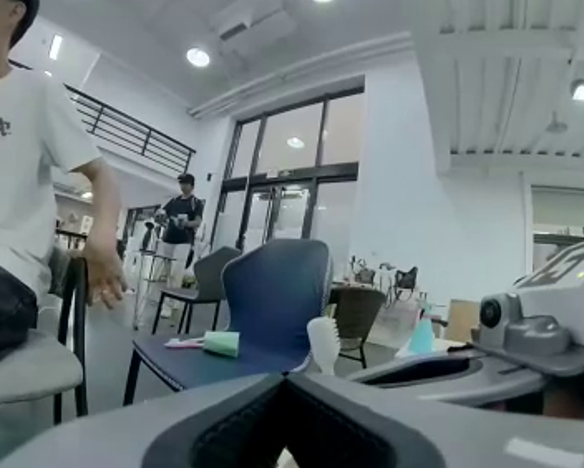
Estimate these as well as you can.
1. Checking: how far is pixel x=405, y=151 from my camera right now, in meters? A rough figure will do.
about 3.53 m
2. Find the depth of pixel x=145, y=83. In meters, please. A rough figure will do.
about 4.87 m
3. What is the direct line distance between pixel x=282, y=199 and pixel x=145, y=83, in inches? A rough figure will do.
about 167 in
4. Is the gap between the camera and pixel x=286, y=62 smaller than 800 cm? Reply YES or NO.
YES
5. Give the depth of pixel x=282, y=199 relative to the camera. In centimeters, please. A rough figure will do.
about 497 cm
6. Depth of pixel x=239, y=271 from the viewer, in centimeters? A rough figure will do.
about 93 cm
